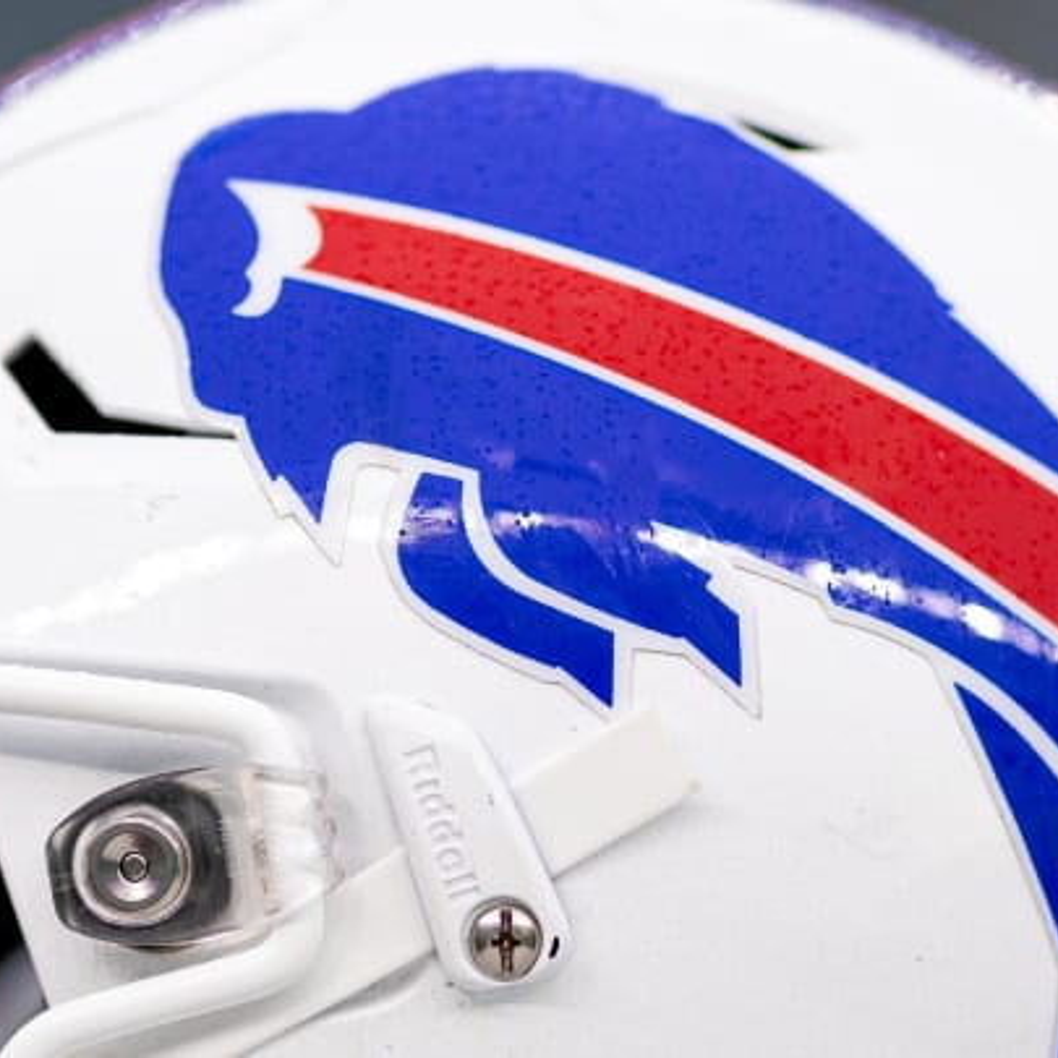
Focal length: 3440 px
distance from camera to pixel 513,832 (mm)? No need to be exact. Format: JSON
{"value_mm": 468}
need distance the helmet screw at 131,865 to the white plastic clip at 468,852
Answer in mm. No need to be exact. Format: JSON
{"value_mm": 46}
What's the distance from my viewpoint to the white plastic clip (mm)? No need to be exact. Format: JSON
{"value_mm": 468}
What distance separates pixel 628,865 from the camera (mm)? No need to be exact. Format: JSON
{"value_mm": 472}
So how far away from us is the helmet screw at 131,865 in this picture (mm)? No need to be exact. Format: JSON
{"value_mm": 470}
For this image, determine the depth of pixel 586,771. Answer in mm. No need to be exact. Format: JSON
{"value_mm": 469}
